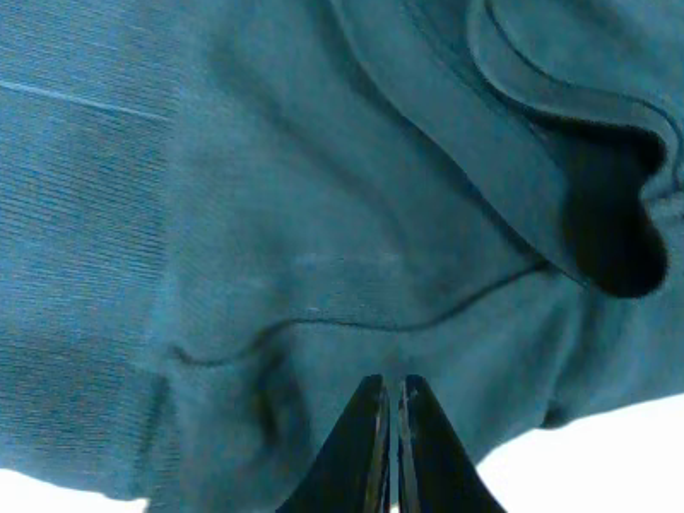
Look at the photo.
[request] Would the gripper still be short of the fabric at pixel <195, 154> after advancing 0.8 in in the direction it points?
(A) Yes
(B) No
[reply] (A) Yes
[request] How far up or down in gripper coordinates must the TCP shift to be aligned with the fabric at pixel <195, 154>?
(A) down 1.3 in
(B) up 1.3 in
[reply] (B) up 1.3 in
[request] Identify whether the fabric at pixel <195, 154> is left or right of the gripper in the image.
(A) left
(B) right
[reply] (A) left
